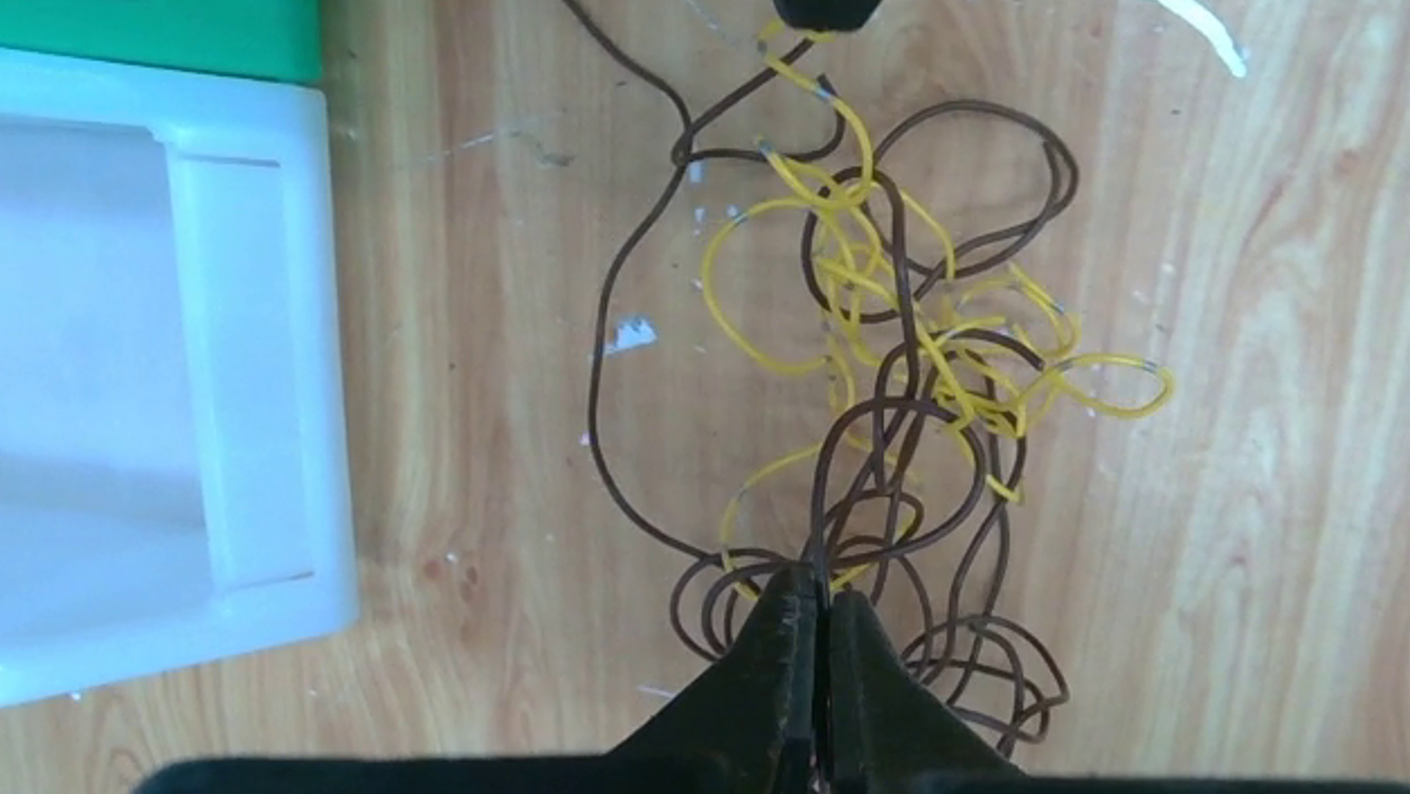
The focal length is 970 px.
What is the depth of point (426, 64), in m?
0.220
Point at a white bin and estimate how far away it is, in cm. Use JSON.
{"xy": [106, 540], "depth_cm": 24.2}
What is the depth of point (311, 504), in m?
0.216
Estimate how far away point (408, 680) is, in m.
0.264
